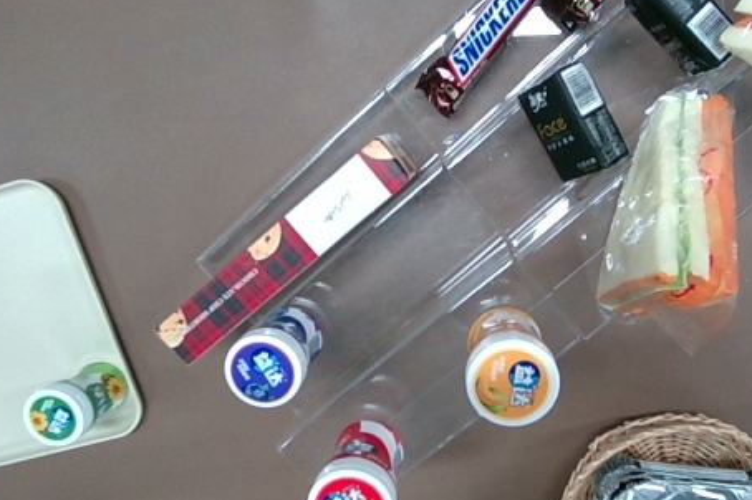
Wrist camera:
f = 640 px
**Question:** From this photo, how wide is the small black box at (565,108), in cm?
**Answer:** About 5.1 cm.

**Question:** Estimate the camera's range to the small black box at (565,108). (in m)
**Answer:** About 0.421 m.

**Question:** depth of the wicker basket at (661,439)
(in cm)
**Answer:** About 56.9 cm.

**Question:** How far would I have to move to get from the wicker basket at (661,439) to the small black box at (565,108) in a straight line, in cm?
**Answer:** About 31.4 cm.

